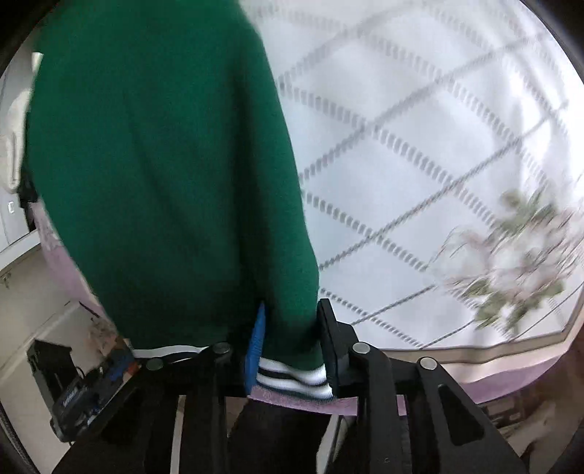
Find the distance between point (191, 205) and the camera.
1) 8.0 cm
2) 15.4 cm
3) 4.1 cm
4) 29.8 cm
2

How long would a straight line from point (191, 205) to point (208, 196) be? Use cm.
1.5 cm

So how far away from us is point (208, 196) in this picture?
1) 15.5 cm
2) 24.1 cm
1

